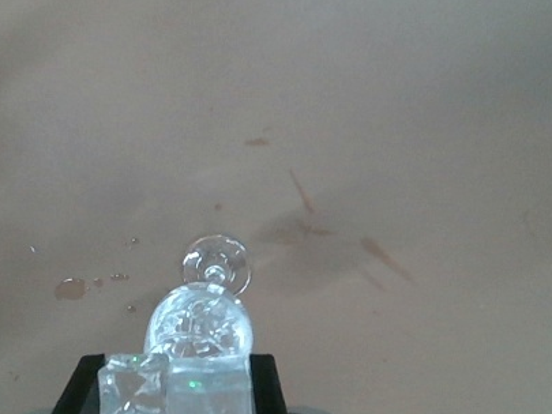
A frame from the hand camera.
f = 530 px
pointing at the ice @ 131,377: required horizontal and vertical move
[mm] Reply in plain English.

Shift 11 mm to the left and 10 mm up.

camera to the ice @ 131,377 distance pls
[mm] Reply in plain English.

The depth is 145 mm.

